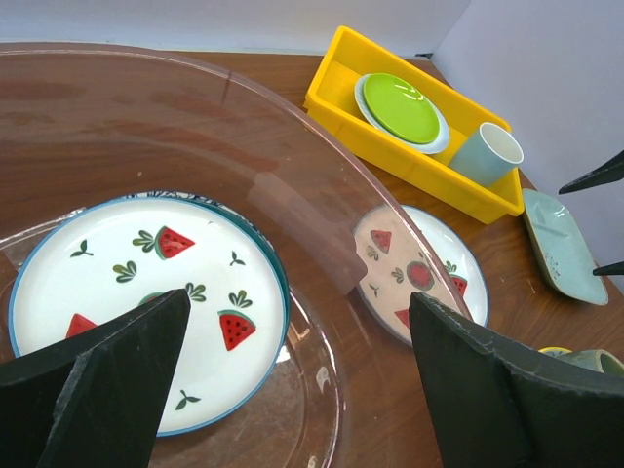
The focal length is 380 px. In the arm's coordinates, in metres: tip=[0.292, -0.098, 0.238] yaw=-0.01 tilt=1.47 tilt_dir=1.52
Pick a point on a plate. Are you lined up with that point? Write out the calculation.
Plate: pixel (127, 251)
Going straight down, the gripper lands at: (216, 399)
Gap right in the image ≈ -0.093 m
Gap up in the image ≈ 0.113 m
Image right, in the arm's axes = (cos(yaw), sin(yaw)) = (cos(-0.01), sin(-0.01)) = (1.000, -0.010)
Image up, in the arm's axes = (-sin(yaw), cos(yaw)) = (0.010, 1.000)
Move = gap right × image right + gap up × image up = -0.093 × (1.000, -0.010) + 0.113 × (0.010, 1.000) = (-0.092, 0.114) m
New position = tip + move = (0.292, -0.098) + (-0.092, 0.114) = (0.200, 0.016) m
Length of the move = √((-0.092)² + 0.114²) = 0.146 m
Lined up (within 0.02 m)? 0.146 ≥ 0.02, so no
